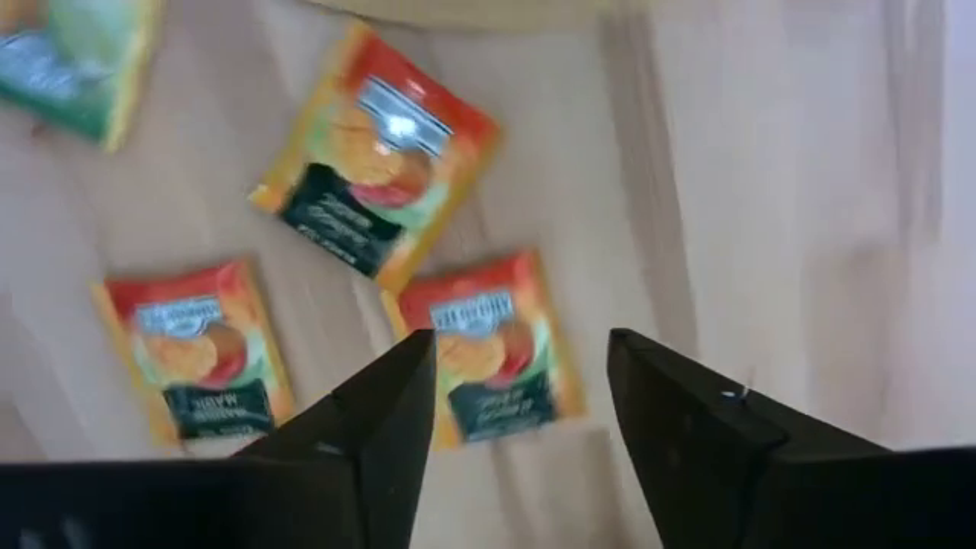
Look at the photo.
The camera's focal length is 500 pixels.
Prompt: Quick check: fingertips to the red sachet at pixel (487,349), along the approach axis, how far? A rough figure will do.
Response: 8 centimetres

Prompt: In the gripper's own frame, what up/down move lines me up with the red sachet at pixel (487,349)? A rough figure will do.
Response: 5 centimetres down

